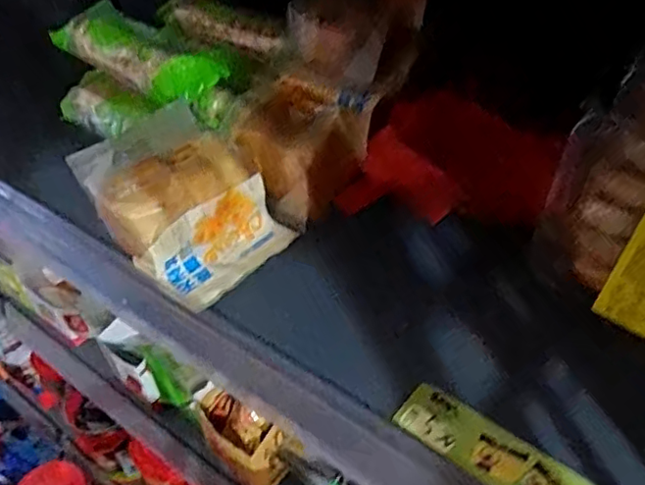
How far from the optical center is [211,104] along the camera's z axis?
0.556 metres

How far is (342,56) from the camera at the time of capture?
0.495 m

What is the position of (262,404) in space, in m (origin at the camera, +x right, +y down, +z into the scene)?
(-0.041, 0.109, 0.392)

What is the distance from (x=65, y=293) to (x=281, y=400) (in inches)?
19.21

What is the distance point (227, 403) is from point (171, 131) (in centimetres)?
33.7

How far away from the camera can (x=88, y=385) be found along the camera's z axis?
870 millimetres

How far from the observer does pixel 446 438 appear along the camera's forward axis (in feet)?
1.122

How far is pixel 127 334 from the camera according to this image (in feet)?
2.359

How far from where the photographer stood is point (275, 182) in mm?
464

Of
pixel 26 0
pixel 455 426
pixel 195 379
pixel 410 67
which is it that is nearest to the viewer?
pixel 455 426

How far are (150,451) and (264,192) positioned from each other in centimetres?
49.8

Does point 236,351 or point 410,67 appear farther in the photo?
point 410,67

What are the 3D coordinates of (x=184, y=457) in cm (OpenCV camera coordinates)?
(-17.8, 27.7, 75.2)

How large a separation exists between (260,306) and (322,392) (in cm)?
8.7

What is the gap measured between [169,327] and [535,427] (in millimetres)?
256

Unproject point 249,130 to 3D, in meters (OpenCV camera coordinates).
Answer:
(-0.059, -0.091, 0.469)

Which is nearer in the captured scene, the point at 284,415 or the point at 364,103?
the point at 284,415

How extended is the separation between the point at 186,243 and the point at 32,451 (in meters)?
0.961

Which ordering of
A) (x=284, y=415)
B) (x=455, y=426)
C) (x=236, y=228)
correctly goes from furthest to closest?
(x=236, y=228), (x=284, y=415), (x=455, y=426)

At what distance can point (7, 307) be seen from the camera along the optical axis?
0.888m

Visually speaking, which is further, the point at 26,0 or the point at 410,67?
the point at 26,0

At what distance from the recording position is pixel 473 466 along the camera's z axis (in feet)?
1.087

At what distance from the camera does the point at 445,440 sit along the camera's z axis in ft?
1.119
